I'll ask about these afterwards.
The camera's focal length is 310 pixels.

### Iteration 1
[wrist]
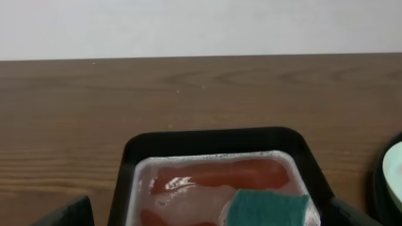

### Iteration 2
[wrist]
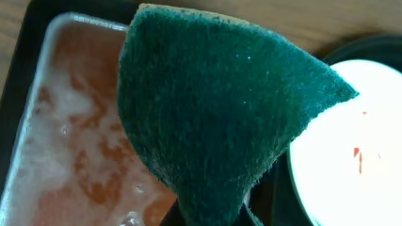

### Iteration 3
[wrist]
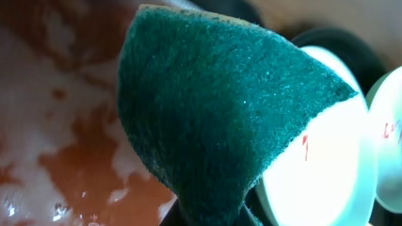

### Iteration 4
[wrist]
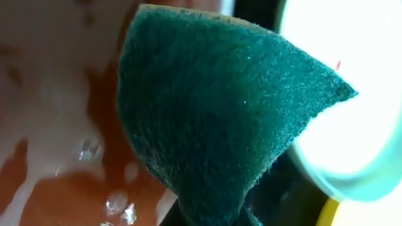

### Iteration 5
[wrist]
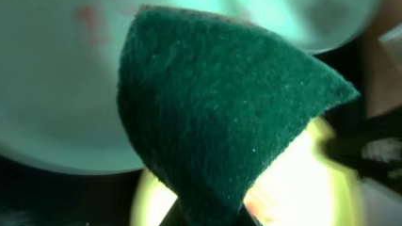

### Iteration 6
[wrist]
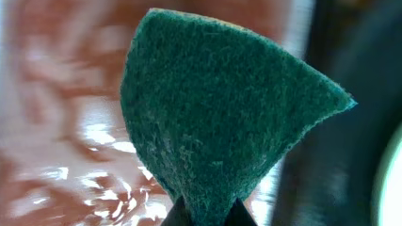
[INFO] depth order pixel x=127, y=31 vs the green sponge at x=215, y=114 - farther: pixel x=127, y=31
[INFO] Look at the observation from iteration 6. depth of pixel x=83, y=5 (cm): 16.2
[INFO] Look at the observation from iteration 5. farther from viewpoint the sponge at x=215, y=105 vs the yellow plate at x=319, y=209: yellow plate
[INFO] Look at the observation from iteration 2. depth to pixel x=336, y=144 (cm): 27.4
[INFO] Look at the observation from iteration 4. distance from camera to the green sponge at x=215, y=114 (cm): 7.3
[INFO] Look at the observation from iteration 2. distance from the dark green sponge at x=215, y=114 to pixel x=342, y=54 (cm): 25.9
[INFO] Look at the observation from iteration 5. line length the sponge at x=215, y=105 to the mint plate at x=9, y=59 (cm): 14.3
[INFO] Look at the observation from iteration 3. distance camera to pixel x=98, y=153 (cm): 17.4
